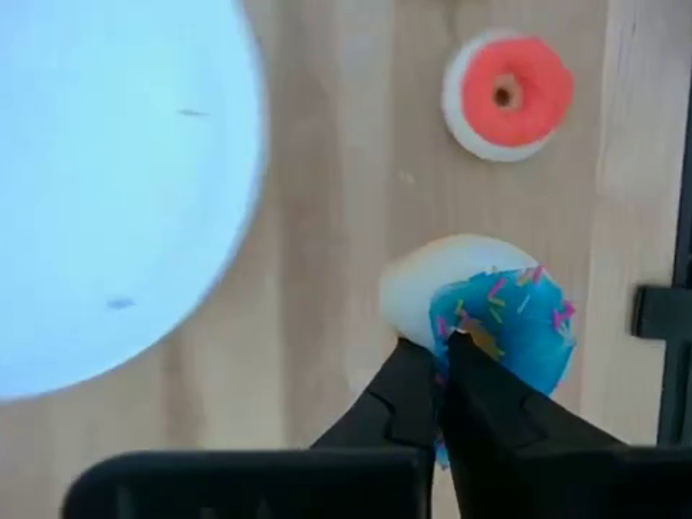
Query: Does a leftward nudge carry the white plate seen at (94, 103) away from the centre or toward the centre of the image?
Result: Away from the centre.
Query: To drop the white plate seen at (94, 103) out of the shot soonest, which way should the camera pan, right or left?
Result: Right.
